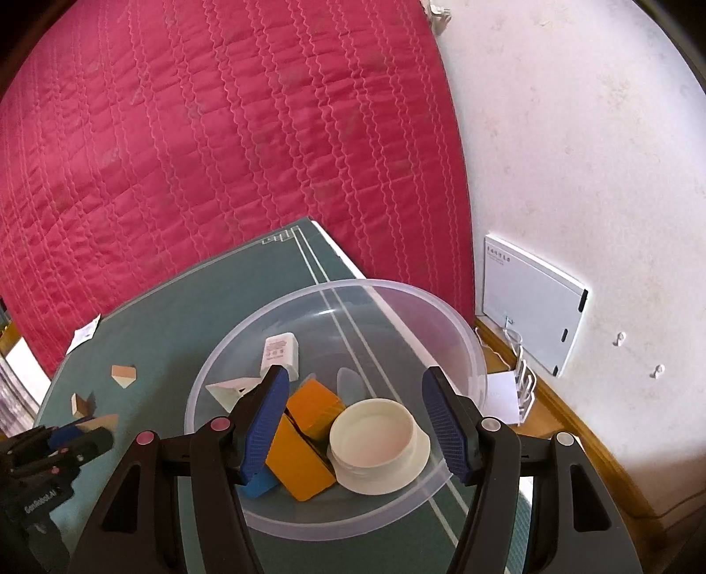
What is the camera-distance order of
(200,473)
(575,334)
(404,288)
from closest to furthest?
1. (200,473)
2. (404,288)
3. (575,334)

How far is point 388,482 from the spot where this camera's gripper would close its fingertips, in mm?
70

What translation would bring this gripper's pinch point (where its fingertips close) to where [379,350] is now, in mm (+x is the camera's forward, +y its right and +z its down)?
(104, 21, 7)

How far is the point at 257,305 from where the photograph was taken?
344 mm

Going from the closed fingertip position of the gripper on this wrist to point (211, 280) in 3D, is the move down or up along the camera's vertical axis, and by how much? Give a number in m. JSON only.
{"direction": "up", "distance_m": 0.072}

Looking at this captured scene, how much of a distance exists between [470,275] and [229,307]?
82.3 centimetres

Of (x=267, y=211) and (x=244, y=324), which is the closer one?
(x=244, y=324)

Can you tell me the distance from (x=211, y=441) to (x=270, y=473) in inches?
4.30

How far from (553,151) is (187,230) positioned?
878 mm

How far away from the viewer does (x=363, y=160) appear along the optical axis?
24.34 inches

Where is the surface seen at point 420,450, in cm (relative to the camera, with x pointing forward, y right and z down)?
(13.9, 3.9, 8.8)

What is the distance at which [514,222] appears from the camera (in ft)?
2.145

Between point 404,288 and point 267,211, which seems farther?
point 267,211

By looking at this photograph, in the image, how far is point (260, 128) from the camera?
507mm

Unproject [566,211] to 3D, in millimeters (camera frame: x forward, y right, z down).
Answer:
(466, 496, -204)

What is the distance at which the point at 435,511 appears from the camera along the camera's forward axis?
116mm

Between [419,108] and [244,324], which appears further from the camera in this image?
[419,108]

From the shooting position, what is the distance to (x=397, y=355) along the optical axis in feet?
0.737

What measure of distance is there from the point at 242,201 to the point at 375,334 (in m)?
0.505

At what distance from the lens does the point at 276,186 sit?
0.587 m

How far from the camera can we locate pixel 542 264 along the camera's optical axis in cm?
59.6

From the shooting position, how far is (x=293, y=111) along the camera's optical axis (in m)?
0.511

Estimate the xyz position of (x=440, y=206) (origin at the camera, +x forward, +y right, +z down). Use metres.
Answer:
(0.743, 0.256, -0.274)

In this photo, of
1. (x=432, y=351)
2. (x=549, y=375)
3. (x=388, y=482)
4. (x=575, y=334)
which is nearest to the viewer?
(x=388, y=482)

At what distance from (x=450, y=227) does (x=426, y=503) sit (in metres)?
0.795

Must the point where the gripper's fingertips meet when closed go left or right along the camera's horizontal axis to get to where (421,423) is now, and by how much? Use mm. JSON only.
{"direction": "right", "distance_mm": 45}

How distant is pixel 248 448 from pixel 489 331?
3.507ft
